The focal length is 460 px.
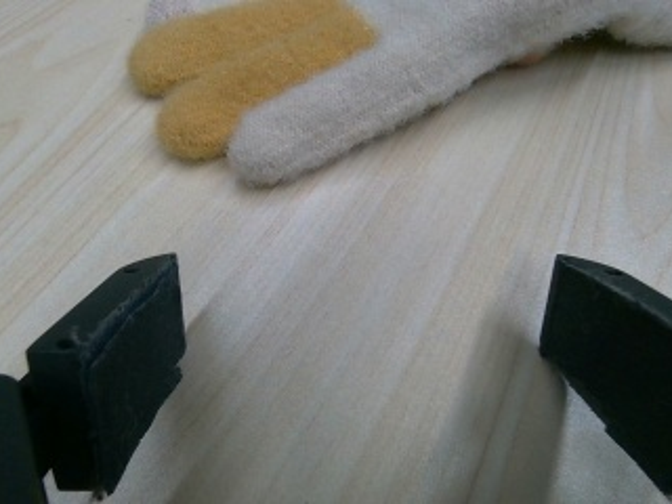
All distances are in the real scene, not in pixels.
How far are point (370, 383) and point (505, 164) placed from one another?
0.073 meters

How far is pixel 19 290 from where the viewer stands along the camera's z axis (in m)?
0.108

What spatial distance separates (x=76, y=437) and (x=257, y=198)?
74 millimetres

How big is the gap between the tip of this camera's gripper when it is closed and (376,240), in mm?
12

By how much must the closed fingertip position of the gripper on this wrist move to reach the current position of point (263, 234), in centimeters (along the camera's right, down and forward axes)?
(-2.5, -1.2, 0.4)

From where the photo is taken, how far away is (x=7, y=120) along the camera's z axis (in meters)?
0.132

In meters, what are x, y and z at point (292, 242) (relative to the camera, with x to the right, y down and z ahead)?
(-0.011, -0.002, 0.117)

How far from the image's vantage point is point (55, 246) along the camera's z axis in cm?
11.4

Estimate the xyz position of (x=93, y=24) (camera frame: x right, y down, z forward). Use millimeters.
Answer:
(-84, -79, 154)

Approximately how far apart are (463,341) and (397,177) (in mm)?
48

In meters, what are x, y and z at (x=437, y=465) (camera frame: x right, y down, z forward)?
(0.021, 0.044, 0.094)

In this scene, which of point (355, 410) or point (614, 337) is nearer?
point (614, 337)

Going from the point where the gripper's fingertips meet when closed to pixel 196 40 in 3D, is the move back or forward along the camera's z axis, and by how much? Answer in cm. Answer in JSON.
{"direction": "forward", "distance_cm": 2.0}

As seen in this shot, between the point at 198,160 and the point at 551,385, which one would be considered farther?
the point at 198,160

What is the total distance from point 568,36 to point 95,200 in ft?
0.462

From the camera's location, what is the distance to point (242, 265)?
11.3cm

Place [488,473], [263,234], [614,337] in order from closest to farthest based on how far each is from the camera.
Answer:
1. [614,337]
2. [488,473]
3. [263,234]

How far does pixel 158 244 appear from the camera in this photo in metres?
0.115

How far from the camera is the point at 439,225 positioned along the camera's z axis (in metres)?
0.120

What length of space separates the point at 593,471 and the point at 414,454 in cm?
3.7

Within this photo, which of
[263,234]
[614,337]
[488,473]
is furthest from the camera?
[263,234]

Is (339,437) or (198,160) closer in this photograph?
(339,437)

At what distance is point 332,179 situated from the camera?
0.126 meters

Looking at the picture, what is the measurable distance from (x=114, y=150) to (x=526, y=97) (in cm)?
12.5

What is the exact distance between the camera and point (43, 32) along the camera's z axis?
0.151 metres

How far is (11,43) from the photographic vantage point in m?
0.148

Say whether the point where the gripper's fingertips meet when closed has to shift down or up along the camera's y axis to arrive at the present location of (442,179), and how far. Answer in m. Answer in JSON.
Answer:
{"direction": "up", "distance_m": 0.028}
